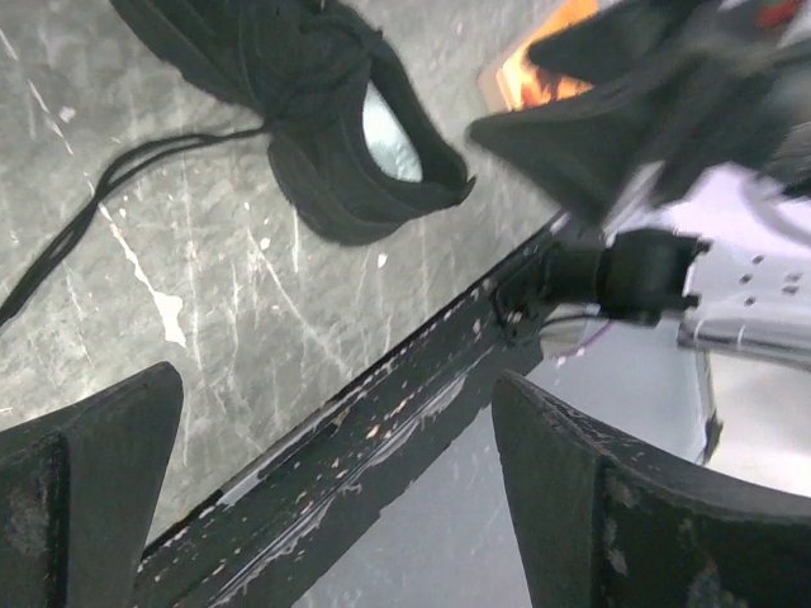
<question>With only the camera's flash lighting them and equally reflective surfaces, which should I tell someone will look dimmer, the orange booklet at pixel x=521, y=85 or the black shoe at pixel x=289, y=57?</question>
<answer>The orange booklet</answer>
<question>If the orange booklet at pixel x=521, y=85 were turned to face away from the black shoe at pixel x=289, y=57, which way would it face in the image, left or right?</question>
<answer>Right</answer>
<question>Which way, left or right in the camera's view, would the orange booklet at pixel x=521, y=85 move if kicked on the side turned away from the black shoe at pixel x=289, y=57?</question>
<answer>Left</answer>
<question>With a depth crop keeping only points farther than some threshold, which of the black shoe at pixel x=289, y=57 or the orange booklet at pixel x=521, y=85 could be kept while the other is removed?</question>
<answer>The orange booklet</answer>
